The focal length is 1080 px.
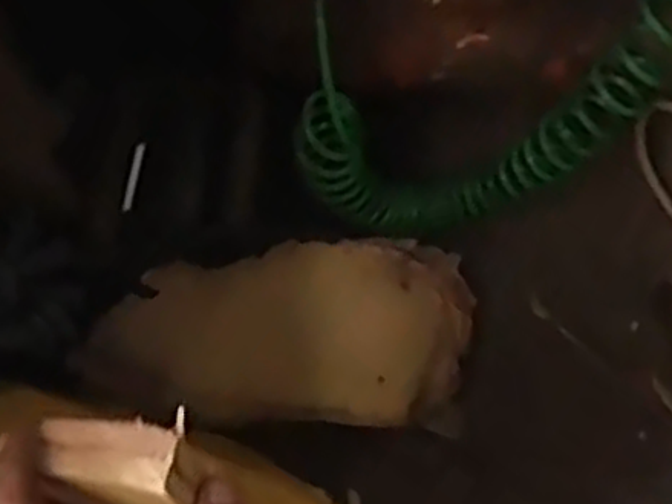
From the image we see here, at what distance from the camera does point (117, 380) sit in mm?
877

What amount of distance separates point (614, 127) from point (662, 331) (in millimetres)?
251

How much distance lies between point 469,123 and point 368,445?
32.3 cm

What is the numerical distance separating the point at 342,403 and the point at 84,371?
235mm

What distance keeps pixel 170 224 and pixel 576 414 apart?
1.468 ft

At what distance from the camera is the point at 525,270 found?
1.126 metres

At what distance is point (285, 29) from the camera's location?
0.940 m

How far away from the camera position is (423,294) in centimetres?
103.3

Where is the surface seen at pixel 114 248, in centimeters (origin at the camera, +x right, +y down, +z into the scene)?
(-19.8, -0.3, 95.5)

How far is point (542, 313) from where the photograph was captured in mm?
1121

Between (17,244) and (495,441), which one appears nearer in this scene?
(17,244)

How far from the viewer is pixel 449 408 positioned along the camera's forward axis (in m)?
1.053

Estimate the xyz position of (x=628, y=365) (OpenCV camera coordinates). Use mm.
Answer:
(301, 118, 1123)

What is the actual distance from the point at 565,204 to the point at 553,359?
0.164 metres

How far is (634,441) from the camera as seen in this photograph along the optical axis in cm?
109.1

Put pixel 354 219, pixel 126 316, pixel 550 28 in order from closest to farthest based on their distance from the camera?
1. pixel 126 316
2. pixel 550 28
3. pixel 354 219

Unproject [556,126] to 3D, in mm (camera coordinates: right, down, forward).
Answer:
(203, -115, 1022)

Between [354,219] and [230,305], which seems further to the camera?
[354,219]

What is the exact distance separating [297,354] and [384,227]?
188 millimetres

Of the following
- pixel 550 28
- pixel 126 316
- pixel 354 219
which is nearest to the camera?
pixel 126 316

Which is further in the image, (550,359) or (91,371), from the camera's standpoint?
(550,359)

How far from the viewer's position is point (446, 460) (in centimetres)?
103.5

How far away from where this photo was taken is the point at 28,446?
0.394 meters
